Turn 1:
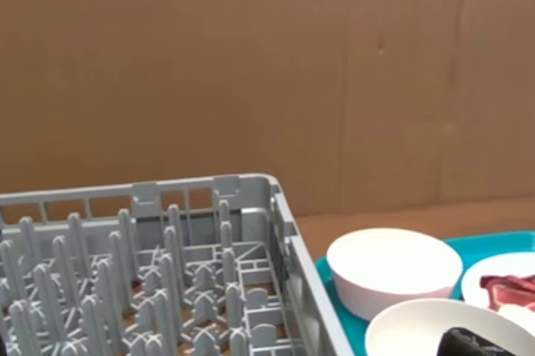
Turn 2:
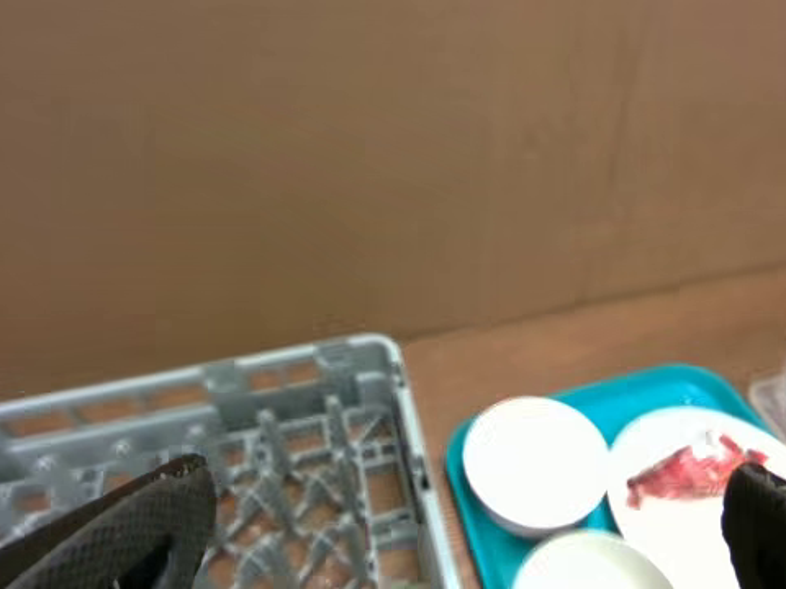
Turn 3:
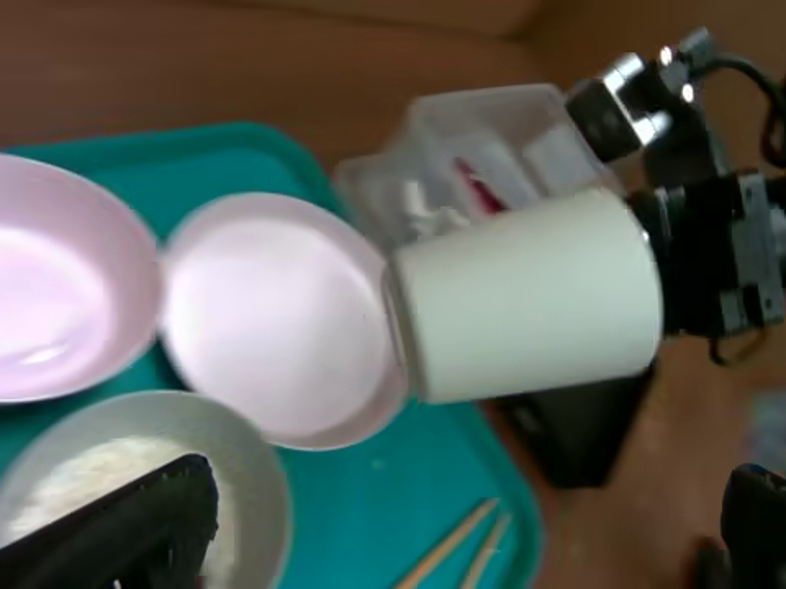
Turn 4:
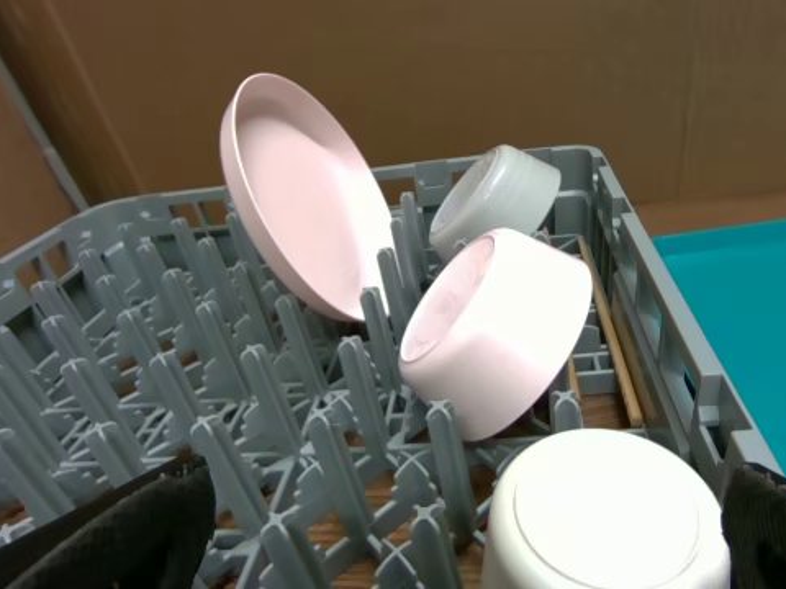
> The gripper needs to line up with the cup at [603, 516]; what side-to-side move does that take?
Right 0.031m
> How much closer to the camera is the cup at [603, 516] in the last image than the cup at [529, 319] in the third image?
0.060m
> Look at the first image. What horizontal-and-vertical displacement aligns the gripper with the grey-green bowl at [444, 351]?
Right 0.047m; down 0.000m
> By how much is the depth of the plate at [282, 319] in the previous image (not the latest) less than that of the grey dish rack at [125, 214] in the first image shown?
0.107m
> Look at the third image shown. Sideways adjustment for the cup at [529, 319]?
Right 0.021m
